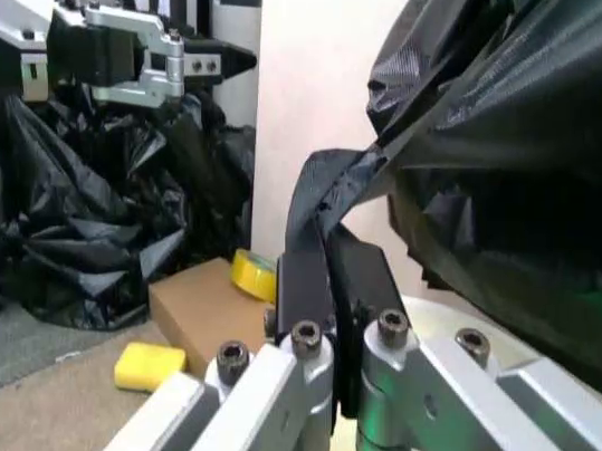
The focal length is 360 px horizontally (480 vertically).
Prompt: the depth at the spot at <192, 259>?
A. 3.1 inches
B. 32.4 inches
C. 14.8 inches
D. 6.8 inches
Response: B.

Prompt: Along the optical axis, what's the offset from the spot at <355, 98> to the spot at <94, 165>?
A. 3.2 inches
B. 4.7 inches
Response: B.

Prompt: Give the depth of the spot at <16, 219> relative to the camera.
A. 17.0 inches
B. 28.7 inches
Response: B.

